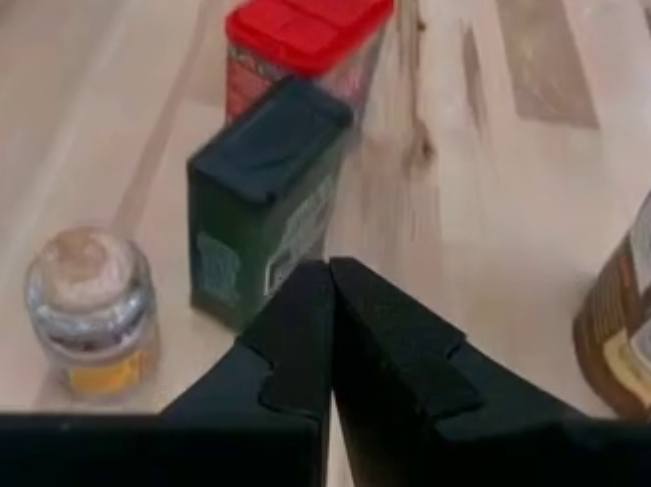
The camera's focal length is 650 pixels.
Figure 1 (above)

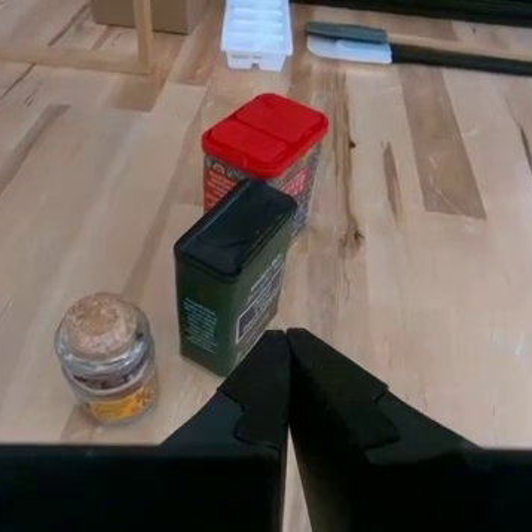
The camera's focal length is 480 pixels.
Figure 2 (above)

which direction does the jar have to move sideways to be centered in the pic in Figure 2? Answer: right
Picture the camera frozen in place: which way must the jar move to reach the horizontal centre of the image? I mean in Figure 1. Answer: right
